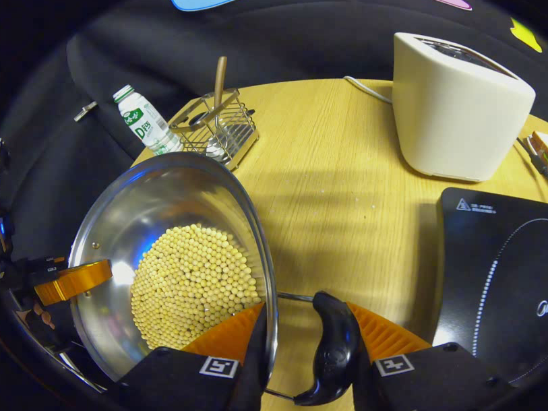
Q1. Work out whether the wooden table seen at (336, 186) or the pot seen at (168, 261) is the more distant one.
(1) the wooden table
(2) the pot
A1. (1) the wooden table

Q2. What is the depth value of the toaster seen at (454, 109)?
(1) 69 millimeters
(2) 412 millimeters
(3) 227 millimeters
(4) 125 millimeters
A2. (4) 125 millimeters

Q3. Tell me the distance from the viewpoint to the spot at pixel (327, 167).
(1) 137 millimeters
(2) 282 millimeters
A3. (2) 282 millimeters

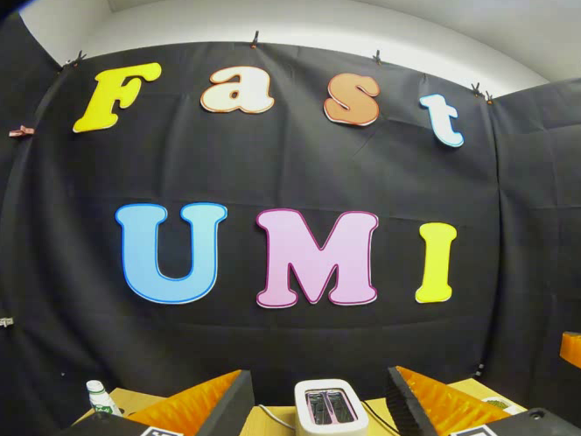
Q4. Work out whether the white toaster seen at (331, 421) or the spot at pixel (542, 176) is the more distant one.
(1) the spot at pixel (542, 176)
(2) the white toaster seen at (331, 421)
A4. (1) the spot at pixel (542, 176)

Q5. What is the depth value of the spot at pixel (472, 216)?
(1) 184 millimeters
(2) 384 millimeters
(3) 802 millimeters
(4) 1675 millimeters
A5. (3) 802 millimeters

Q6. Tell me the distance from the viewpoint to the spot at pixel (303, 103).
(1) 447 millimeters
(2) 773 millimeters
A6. (2) 773 millimeters

